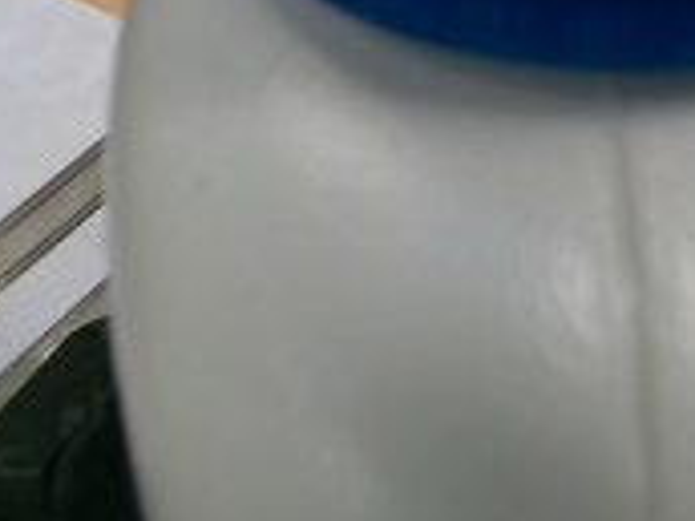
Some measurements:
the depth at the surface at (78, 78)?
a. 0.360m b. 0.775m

a

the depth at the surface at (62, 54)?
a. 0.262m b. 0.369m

b

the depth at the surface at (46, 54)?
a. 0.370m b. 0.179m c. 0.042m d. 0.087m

a

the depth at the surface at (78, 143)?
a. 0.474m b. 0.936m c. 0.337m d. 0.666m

c

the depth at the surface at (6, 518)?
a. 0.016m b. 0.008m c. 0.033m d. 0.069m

d

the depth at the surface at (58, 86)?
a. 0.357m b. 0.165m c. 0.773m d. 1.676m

a

